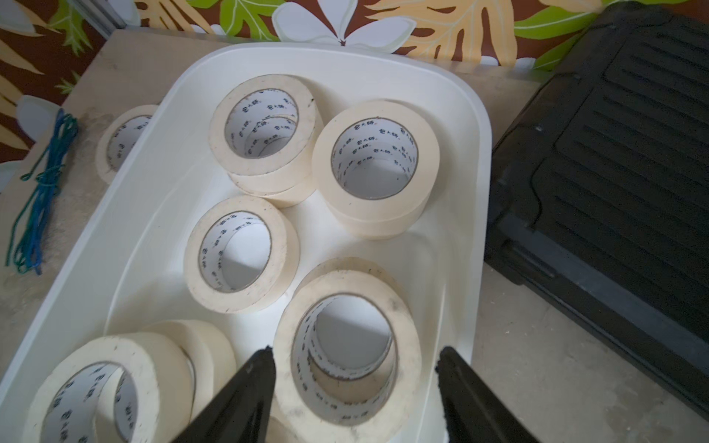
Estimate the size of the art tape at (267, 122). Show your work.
True size ~ 12.1 cm
Opposite edges: (250, 189), (279, 75)
Size in the image = sqrt((279 - 250)**2 + (189 - 75)**2) = 118 px
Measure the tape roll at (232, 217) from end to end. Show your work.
True size ~ 11.3 cm
Opposite edges: (241, 196), (241, 312)
Size in the image = 312 - 196 = 116 px
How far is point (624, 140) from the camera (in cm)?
20.3
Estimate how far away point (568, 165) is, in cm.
20.2
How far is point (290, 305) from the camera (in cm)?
19.8
